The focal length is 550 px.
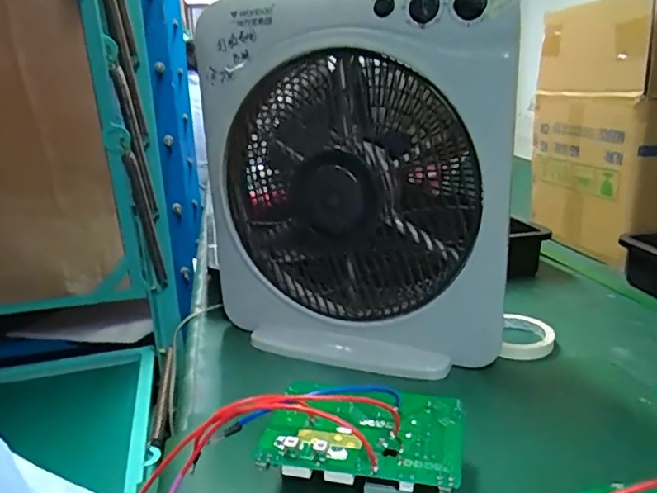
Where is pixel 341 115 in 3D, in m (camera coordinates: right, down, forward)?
(0.014, -0.141, 0.588)

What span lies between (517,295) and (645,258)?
0.646ft

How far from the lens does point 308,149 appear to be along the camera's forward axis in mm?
622

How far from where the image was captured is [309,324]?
27.46 inches

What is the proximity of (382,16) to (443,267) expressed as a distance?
0.269 metres

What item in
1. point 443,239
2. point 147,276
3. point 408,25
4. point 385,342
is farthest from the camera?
point 147,276

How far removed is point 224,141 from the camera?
2.159ft

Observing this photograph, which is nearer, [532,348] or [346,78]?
[346,78]

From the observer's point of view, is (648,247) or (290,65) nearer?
(290,65)

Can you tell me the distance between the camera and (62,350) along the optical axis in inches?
36.92

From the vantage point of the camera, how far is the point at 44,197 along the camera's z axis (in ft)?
2.554

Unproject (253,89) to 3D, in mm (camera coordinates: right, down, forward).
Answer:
(-85, -179, 629)

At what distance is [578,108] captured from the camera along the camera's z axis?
0.982m

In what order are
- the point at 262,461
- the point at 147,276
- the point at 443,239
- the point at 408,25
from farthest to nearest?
the point at 147,276 > the point at 443,239 > the point at 408,25 > the point at 262,461

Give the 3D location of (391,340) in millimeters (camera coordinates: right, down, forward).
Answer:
(75, 112, 655)

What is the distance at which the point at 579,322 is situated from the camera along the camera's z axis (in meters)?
0.730

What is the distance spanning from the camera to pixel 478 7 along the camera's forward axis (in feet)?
1.611

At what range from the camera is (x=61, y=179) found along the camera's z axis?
77.1cm

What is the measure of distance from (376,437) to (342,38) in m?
0.388

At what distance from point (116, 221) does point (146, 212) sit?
4.7cm

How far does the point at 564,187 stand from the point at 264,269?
0.619m

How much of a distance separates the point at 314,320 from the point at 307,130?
23.7 cm

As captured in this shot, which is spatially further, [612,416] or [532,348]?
[532,348]
